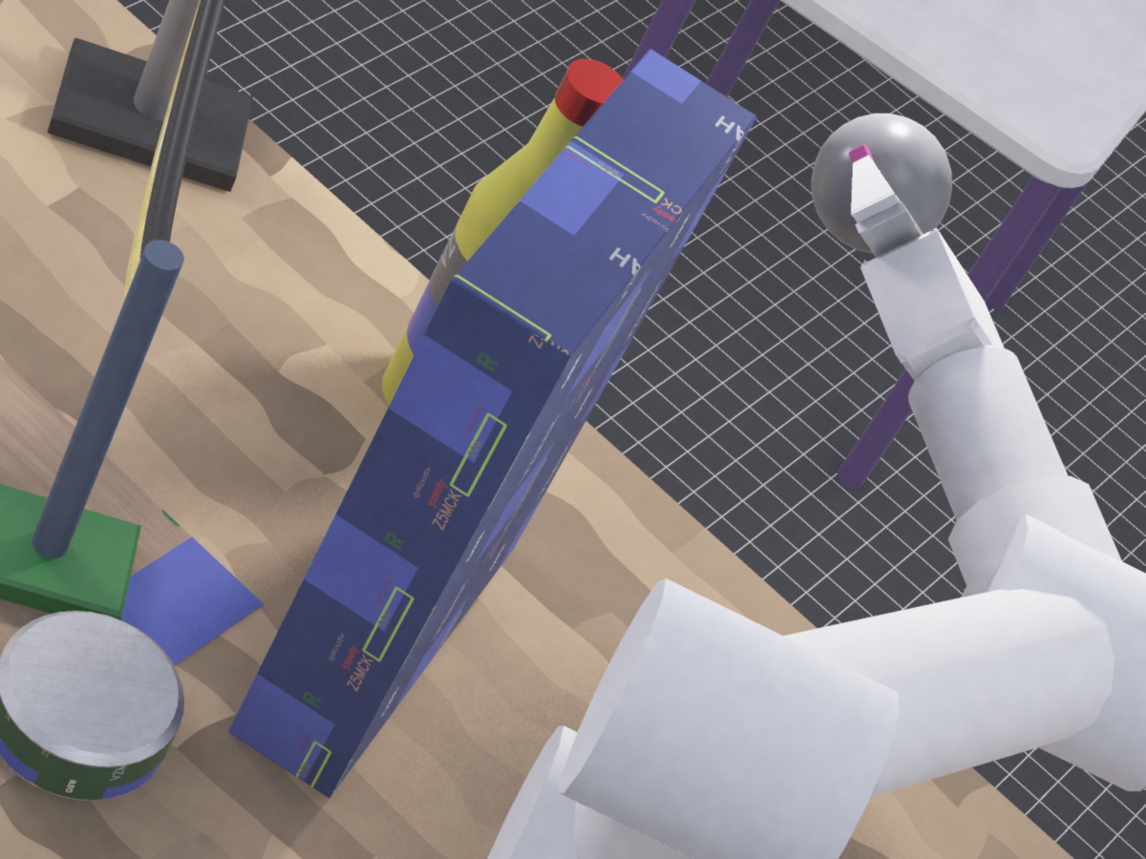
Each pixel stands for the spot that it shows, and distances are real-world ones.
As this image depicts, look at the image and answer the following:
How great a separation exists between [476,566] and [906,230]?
0.25m

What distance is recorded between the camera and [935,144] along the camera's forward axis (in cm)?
144.7

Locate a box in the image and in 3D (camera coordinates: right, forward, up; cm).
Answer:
(488,416), at (-3.4, 124.3, 0.5)

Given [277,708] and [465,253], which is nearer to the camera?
[277,708]

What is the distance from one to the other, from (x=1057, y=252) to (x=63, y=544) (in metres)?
2.18

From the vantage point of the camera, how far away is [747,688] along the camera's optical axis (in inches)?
42.62

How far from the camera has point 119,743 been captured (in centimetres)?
134.9

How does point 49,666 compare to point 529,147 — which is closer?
point 49,666

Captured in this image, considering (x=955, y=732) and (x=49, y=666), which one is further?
(x=49, y=666)

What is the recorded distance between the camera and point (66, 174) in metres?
1.62

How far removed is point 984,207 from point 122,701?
2.22m

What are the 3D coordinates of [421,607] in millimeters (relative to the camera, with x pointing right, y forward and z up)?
(-65, 1320, -76)

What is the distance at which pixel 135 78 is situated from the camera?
167.0cm

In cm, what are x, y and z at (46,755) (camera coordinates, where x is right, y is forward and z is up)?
(-22.9, 134.0, -14.2)

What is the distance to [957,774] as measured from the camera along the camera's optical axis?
157.5 cm

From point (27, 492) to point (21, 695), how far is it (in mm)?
136

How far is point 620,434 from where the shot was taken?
2986mm

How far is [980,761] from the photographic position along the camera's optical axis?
4.038ft
